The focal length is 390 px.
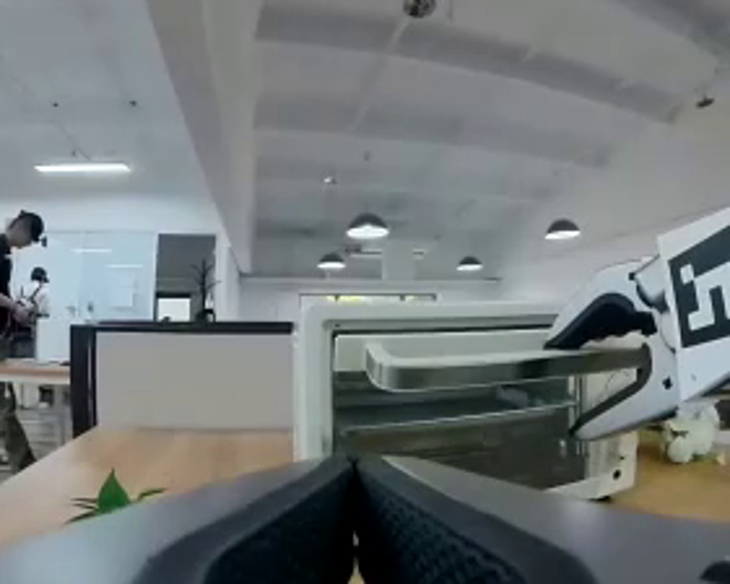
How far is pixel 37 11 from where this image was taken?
7.172 ft

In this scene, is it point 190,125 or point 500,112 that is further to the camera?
point 500,112

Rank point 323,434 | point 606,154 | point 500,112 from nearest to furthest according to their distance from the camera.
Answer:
point 323,434 < point 500,112 < point 606,154

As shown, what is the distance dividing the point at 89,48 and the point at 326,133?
9.035 ft

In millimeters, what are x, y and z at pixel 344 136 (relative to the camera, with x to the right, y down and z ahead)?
(-252, -1933, 4624)

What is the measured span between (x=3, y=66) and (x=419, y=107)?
447.4cm

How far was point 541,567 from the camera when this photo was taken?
0.056m

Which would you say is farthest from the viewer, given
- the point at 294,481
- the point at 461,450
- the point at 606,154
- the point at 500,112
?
the point at 606,154

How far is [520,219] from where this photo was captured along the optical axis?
632.3cm

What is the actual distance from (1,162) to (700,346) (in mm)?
6636

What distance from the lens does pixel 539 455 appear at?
441mm

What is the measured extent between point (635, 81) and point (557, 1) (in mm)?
1722

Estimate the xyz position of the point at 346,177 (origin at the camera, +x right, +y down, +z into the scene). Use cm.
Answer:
(-26.4, -168.0, 559.3)

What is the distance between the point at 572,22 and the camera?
2.818 m

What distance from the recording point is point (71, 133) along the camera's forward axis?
160.41 inches

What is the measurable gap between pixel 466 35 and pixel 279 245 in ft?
13.256

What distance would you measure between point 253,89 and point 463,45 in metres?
2.187

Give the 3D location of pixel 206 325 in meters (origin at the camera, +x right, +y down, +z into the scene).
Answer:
(-0.379, 0.084, 0.899)

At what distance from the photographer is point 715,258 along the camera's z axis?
16.9 centimetres

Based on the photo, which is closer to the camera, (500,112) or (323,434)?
(323,434)

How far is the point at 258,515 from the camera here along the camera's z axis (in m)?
0.076

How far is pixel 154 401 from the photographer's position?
84.1 centimetres
